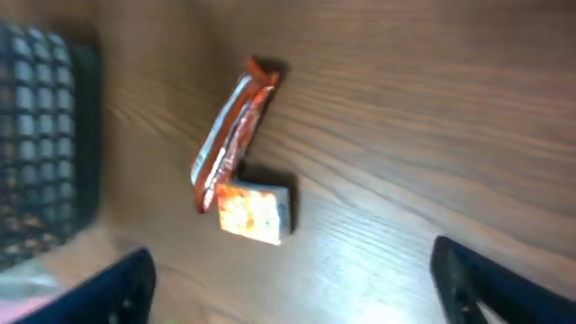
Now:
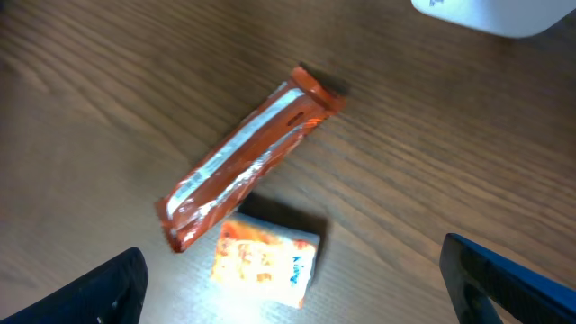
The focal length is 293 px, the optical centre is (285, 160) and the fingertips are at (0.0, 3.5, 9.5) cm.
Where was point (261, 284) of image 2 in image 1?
[249, 229]
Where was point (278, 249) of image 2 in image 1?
[251, 200]
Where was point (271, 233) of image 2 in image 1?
[245, 189]
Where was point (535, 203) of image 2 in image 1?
[464, 124]
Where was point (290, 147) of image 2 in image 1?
[251, 121]
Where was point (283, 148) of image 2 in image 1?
[245, 123]
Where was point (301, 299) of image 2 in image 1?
[278, 237]
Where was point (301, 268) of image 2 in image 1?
[270, 213]
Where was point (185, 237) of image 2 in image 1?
[205, 201]
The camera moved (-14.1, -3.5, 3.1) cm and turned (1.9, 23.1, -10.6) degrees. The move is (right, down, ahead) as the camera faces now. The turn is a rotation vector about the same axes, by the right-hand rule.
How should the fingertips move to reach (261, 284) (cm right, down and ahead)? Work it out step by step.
In image 1: (249, 229)
Lens distortion: small
With the camera's turn undone = (249, 229) rotated by (-1.9, -23.1, 10.6) degrees = (99, 230)
Parallax in x = 99 - 261 = -162 px
Pixels from centre = 99 - 285 = -186 px
Depth = (focal length · move right - pixels from centre · move ahead) / parallax = (293 · (-14.1) - (-186) · 3.1) / (-162) = (-4131.3 - (-576.6)) / (-162) = -3554.7 / (-162) = 21.9 cm
Right of the camera = (x - centre x) · depth / focal length = (261 - 285) · 21.9 / 293 = -1.8 cm
Down from the camera = (y - centre y) · depth / focal length = (284 - 160) · 21.9 / 293 = 9.3 cm
Offset = (right, down, depth) - fingertips = (-1.8, 9.3, 21.9) - (0.0, 3.5, 9.5) = (-1.8, 5.8, 12.4) cm
If I closed now, would that point be between the fingertips? no
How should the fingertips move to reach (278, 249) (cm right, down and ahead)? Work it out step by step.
In image 1: (251, 200)
Lens distortion: small
With the camera's turn undone = (251, 200) rotated by (-1.9, -23.1, 10.6) degrees = (108, 197)
Parallax in x = 108 - 278 = -170 px
Pixels from centre = 108 - 285 = -177 px
Depth = (focal length · move right - pixels from centre · move ahead) / parallax = (293 · (-14.1) - (-177) · 3.1) / (-170) = (-4131.3 - (-548.7)) / (-170) = -3582.6 / (-170) = 21.1 cm
Right of the camera = (x - centre x) · depth / focal length = (278 - 285) · 21.1 / 293 = -0.5 cm
Down from the camera = (y - centre y) · depth / focal length = (249 - 160) · 21.1 / 293 = 6.4 cm
Offset = (right, down, depth) - fingertips = (-0.5, 6.4, 21.1) - (0.0, 3.5, 9.5) = (-0.5, 2.9, 11.6) cm
If I closed now, would that point be between the fingertips? no
